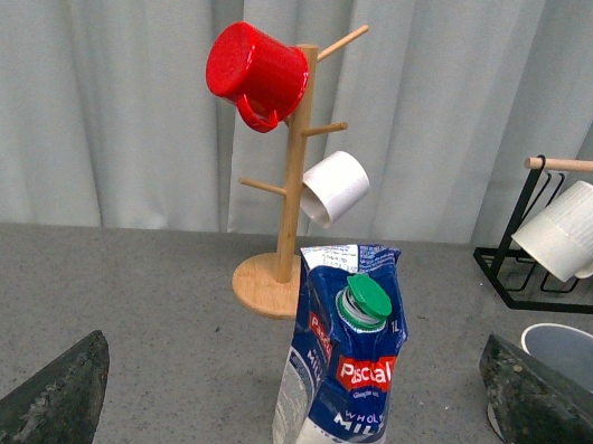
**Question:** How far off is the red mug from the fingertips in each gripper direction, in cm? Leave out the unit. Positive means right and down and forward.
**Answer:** [-0.6, -2.1, 33.0]

